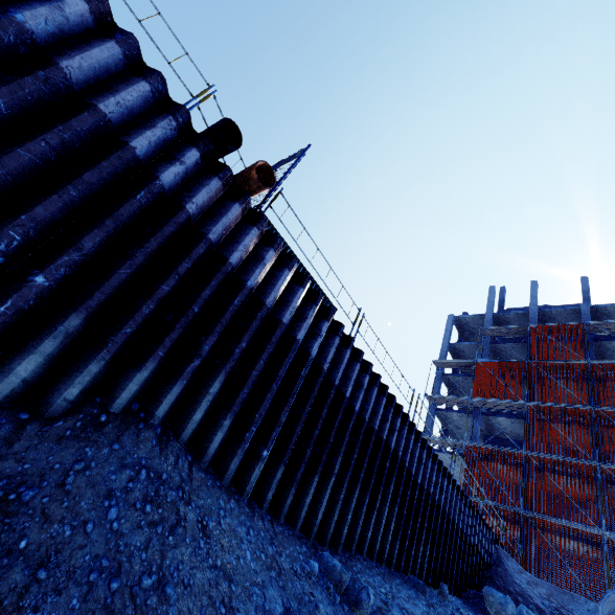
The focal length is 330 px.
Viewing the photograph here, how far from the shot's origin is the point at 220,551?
12.4ft

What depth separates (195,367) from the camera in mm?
4711

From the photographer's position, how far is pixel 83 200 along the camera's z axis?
12.9 ft

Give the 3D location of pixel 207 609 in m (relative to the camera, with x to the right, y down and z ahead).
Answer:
(-0.95, 2.86, 3.12)

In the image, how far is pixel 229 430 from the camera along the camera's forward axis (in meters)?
5.21

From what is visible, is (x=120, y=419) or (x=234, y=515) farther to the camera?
(x=234, y=515)

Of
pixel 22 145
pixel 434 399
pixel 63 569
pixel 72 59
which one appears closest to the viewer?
pixel 63 569

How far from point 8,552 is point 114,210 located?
346cm

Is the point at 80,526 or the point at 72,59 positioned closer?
the point at 80,526

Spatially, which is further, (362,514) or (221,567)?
(362,514)

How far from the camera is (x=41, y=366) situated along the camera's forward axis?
3.44 meters

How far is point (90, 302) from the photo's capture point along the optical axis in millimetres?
3801

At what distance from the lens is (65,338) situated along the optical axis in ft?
11.8

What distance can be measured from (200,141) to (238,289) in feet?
7.71

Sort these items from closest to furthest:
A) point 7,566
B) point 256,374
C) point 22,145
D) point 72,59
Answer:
point 7,566
point 22,145
point 72,59
point 256,374

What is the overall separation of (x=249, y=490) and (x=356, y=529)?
3444 mm

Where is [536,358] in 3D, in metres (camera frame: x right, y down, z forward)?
(20.62, 4.59, 30.62)

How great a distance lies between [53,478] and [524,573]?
758 inches

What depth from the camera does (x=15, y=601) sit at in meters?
2.19

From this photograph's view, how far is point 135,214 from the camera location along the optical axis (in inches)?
171

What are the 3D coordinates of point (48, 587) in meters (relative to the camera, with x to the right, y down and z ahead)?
(-1.88, 2.02, 2.37)

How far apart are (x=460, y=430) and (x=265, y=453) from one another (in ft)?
110

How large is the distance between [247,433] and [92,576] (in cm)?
279
